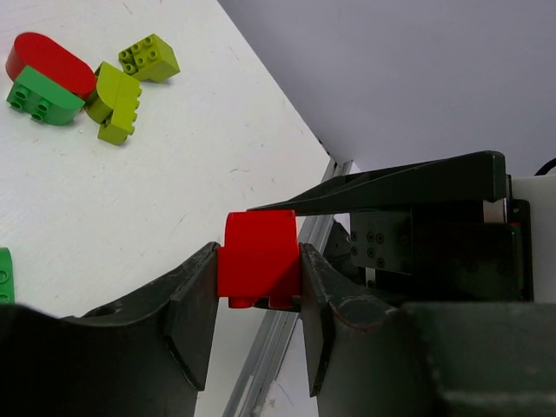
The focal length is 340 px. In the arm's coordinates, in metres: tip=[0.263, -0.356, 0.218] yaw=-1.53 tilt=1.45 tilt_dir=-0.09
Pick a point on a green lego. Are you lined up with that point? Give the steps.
Green lego: pixel (36, 95)
Spot straight below the gripper: (259, 250)
Gap right in the image ~ -0.089 m
Gap up in the image ~ 0.154 m
Image right, in the arm's axes = (cos(yaw), sin(yaw)) = (cos(-1.53), sin(-1.53)) = (0.041, -0.999)
Image up, in the arm's axes = (-sin(yaw), cos(yaw)) = (0.999, 0.041)
Move = gap right * image right + gap up * image up = -0.089 * (0.041, -0.999) + 0.154 * (0.999, 0.041) = (0.150, 0.095) m
New position = tip + move = (0.263, -0.356) + (0.150, 0.095) = (0.413, -0.261) m
Length of the move = sqrt(0.150**2 + 0.095**2) = 0.178 m
Lined up (within 0.02 m)? 0.178 >= 0.02, so no
